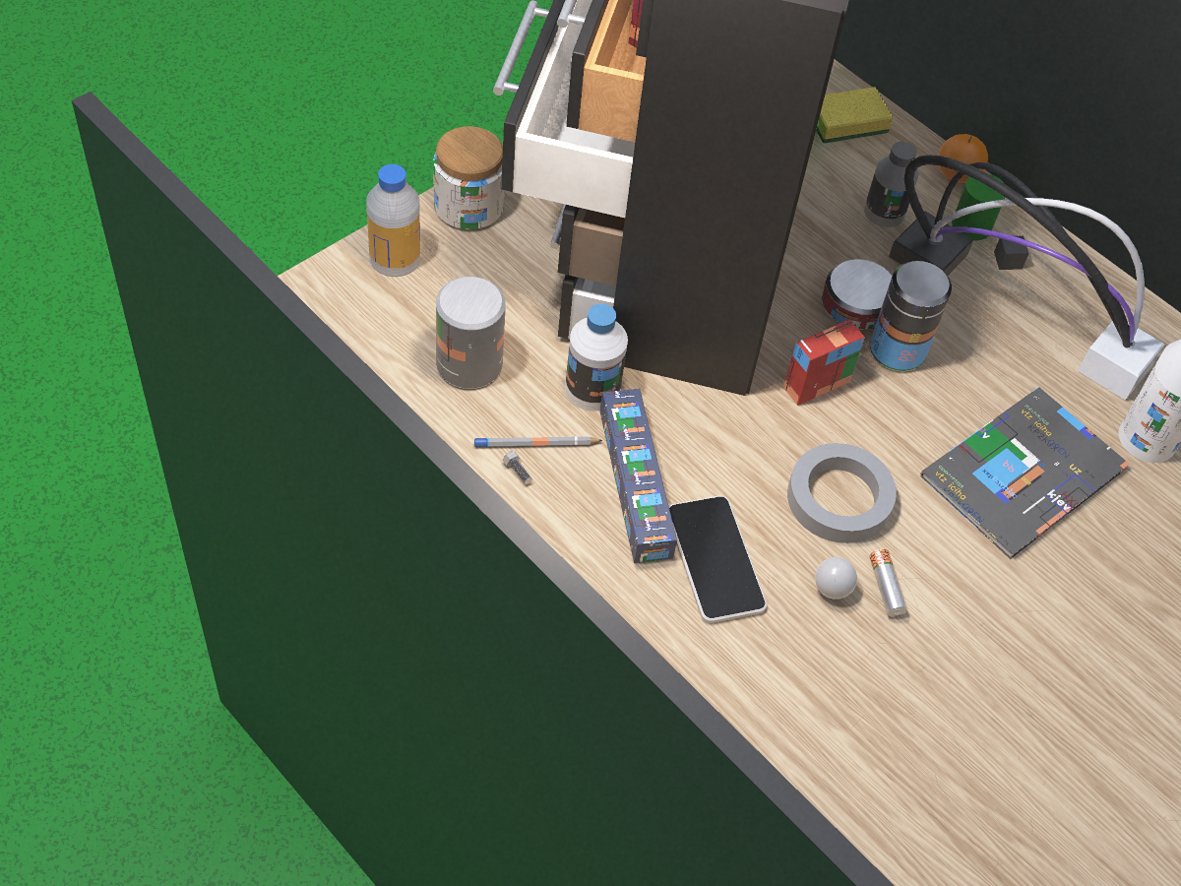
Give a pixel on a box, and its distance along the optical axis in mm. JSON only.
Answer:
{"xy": [823, 361], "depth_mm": 1745}

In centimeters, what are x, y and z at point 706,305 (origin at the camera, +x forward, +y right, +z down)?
(169.3, 12.2, -14.5)

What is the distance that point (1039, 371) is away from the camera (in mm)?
1849

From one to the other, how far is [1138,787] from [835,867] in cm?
57.6

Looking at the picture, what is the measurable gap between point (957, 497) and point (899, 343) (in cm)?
19.0

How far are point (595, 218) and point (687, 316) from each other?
16.3 centimetres

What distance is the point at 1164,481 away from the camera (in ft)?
5.807

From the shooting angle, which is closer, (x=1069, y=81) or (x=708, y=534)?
(x=708, y=534)

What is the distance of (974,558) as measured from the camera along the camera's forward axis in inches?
66.61

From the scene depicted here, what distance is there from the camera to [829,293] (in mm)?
1854

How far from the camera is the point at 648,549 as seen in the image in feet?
5.378

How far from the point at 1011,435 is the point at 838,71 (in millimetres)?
612

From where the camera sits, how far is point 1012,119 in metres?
2.236

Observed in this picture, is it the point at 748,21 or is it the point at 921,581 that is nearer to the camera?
the point at 748,21

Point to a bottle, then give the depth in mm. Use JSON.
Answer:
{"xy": [891, 187], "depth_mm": 1913}

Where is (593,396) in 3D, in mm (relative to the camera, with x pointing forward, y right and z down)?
(1746, 4, -51)

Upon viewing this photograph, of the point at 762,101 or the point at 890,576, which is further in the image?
the point at 890,576

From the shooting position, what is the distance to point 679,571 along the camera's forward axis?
1.655 meters

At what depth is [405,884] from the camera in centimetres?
215.9
